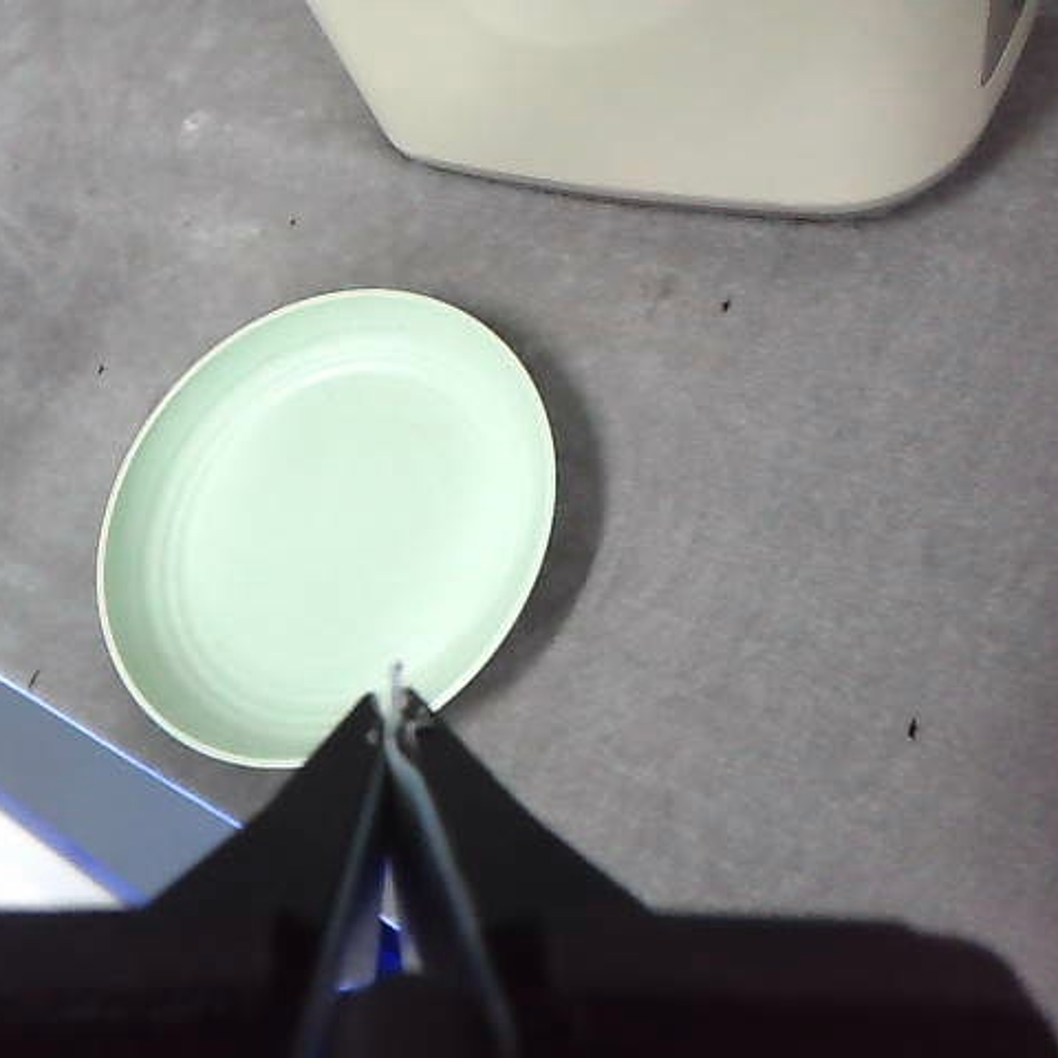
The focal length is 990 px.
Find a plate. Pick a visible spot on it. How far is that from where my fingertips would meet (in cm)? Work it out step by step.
Where the fingertips would meet: at (391, 717), depth ~ 13.4 cm
Plate: at (327, 512), depth ~ 40.8 cm
Ahead = object depth - fingertip depth = 40.8 - 13.4 = 27.4 cm
Right of the fingertips ~ -2.7 cm
Down from the fingertips ~ -3.1 cm
Total distance = sqrt(ahead**2 + right**2 + down**2) = sqrt(27.4**2 + (-2.7)**2 + (-3.1)**2) = 27.7 cm
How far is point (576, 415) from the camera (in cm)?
38.6
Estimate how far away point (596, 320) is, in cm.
39.7
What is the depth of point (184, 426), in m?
0.435
